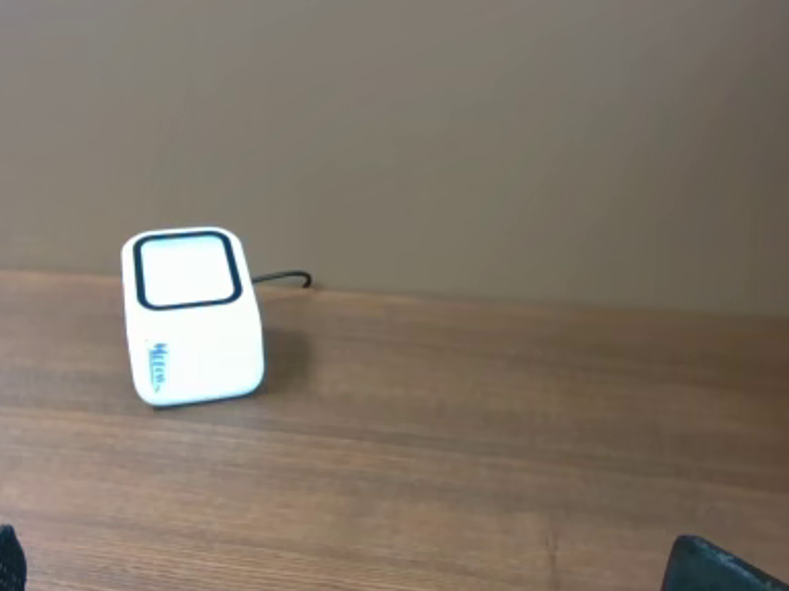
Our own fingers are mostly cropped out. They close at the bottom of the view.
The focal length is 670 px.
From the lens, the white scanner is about 469 mm away.
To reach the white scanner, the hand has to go left.
